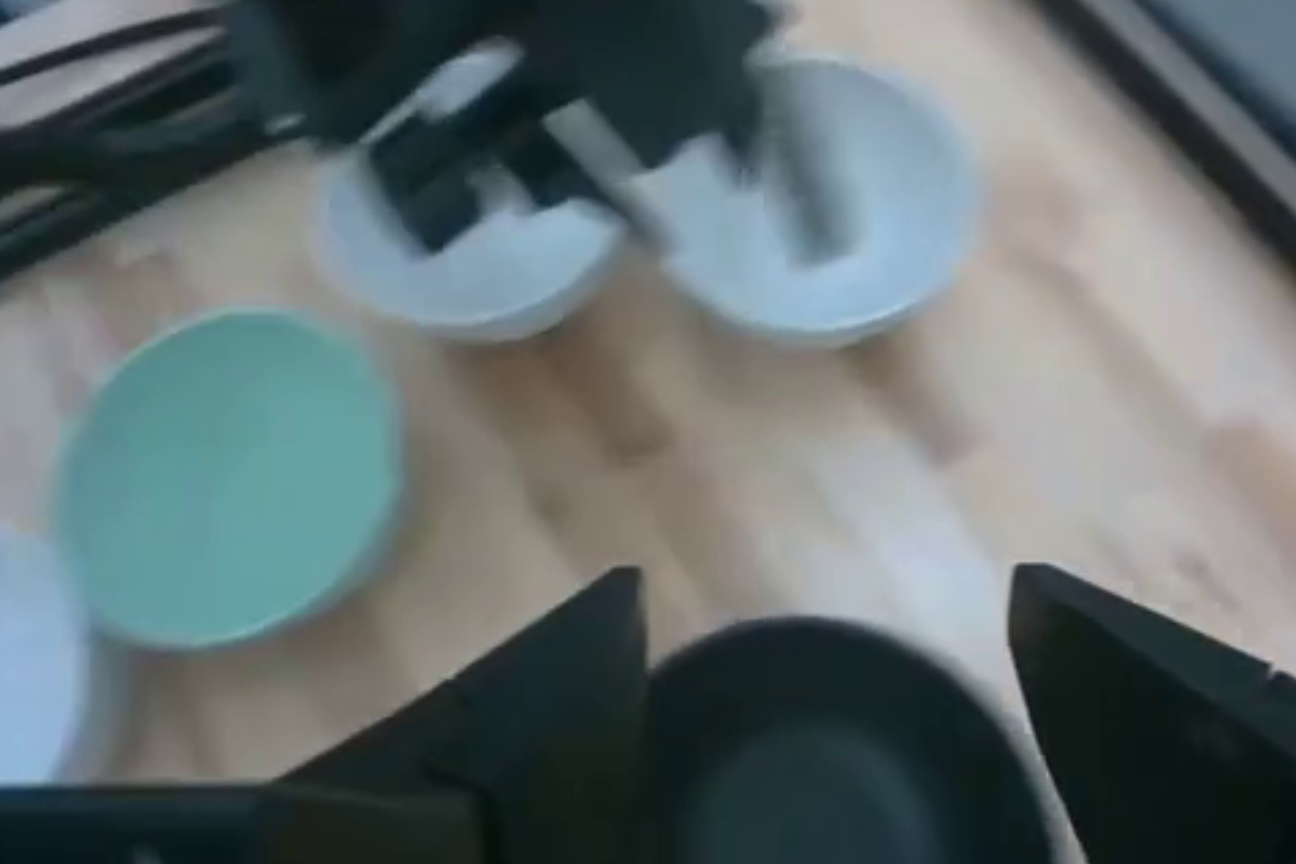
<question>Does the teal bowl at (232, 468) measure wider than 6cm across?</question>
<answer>yes</answer>
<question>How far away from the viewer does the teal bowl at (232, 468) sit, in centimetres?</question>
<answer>Estimated at 42.4cm.</answer>
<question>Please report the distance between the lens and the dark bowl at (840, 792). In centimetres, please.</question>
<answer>Estimated at 31.9cm.</answer>
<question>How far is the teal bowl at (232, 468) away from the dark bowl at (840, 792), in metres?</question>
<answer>The distance is about 0.322m.</answer>
